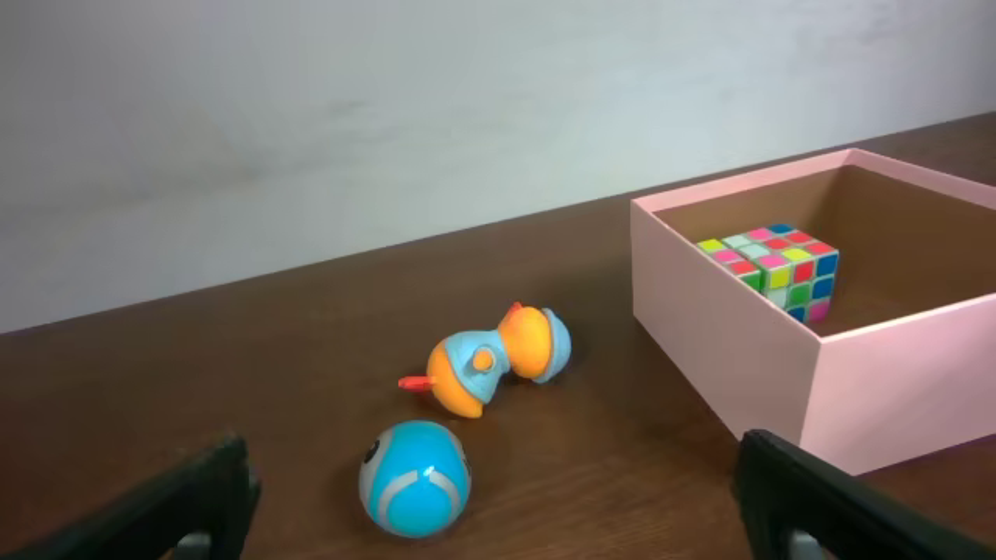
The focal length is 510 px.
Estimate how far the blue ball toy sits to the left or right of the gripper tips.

4.2 cm left.

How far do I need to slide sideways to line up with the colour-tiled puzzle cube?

19.7 cm right.

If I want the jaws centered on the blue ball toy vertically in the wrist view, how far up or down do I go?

12.2 cm down.

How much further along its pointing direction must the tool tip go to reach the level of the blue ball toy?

11.1 cm.

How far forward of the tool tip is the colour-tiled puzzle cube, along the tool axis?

24.8 cm.

